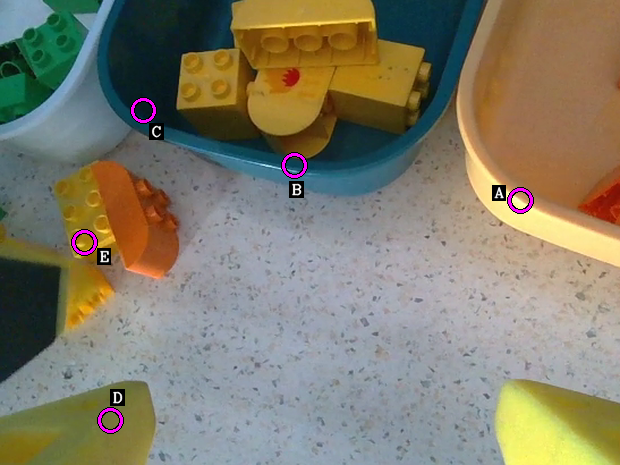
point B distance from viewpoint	0.173 metres
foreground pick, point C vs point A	Point A
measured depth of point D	0.076 metres
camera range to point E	0.240 metres
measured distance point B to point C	0.094 metres
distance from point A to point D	0.140 metres
